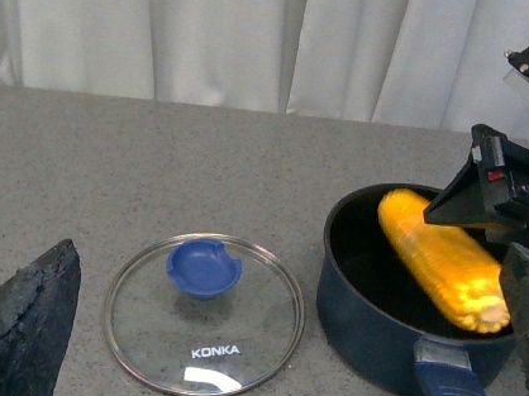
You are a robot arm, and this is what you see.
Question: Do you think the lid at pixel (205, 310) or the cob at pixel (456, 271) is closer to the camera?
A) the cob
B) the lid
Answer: A

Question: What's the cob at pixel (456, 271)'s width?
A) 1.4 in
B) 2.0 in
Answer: B

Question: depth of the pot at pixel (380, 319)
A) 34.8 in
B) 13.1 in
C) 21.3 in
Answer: B

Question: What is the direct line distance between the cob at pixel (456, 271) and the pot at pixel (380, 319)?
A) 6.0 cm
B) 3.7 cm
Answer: A

